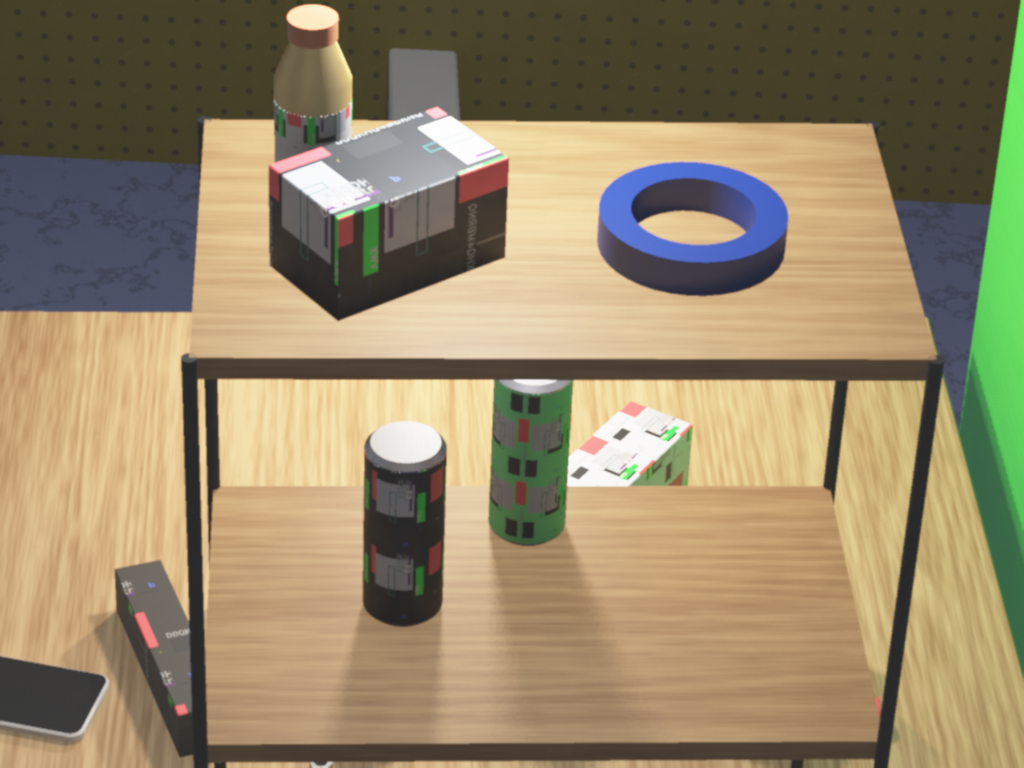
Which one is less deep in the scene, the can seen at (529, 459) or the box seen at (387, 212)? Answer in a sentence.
The box is closer to the camera.
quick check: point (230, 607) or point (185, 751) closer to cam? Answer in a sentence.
Point (230, 607) is closer.
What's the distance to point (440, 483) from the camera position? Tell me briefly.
Estimated at 201 centimetres.
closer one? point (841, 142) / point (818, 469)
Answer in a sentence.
I'd say point (841, 142).
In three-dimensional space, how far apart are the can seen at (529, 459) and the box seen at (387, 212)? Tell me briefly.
roughly 33 centimetres
